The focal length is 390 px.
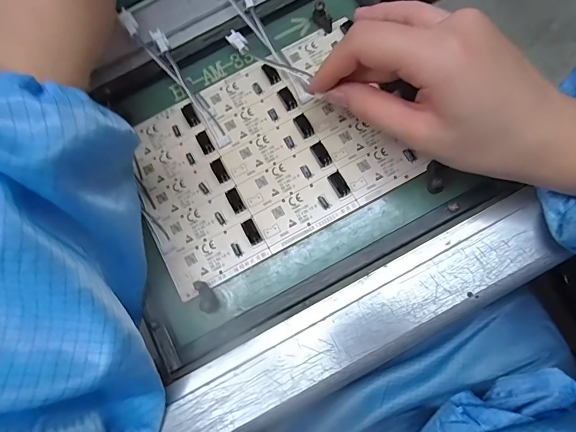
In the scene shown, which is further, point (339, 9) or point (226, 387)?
point (339, 9)

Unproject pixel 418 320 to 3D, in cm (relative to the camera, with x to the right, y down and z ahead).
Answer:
(7.7, 6.1, 22.6)

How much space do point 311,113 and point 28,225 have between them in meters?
0.183

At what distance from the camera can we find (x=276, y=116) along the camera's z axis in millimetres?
272

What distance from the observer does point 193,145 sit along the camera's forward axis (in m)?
0.272

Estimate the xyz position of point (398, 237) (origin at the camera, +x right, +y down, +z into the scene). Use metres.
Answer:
(0.068, 0.014, 0.240)

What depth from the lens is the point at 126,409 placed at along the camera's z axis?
218 mm

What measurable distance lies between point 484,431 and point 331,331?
0.134m

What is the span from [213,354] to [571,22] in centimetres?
45.4

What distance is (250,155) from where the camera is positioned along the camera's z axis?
0.268m

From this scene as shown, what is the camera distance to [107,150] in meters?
0.180

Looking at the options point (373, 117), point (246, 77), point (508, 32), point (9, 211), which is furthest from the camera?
point (508, 32)

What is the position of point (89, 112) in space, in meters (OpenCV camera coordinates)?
(-0.086, -0.045, 0.166)

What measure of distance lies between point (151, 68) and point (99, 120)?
0.128m

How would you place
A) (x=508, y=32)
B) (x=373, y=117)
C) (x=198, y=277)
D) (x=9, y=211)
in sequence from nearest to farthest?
(x=9, y=211), (x=373, y=117), (x=198, y=277), (x=508, y=32)

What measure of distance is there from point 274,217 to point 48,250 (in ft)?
0.437

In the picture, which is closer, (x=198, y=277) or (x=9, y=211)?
(x=9, y=211)

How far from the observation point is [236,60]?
0.286 meters

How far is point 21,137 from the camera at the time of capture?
147 millimetres

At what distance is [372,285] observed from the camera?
235mm

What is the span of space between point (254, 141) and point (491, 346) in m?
0.341

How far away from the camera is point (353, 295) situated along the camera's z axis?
23.5 cm
